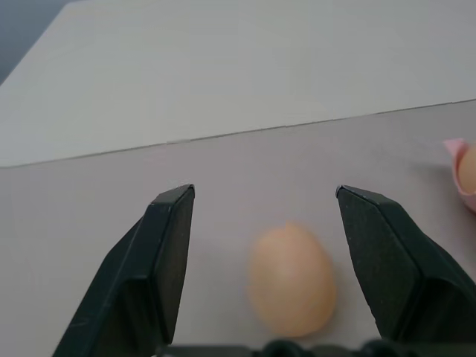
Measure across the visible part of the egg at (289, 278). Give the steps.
Actual size ~ 4.5 cm
Edges: (271, 229), (310, 333)
Size in the image = sqrt((310 - 271)**2 + (333 - 229)**2) = 111 px
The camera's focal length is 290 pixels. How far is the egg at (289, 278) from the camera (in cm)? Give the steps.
Distance from the camera = focal length * actual size / size in the image = 290 * 4.5 / 111 = 11.8 cm
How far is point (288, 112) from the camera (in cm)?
22.5
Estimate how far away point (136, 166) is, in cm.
21.4
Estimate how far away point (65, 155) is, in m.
0.236
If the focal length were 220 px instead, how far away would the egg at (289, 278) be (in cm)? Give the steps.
Distance from the camera = focal length * actual size / size in the image = 220 * 4.5 / 111 = 8.9 cm
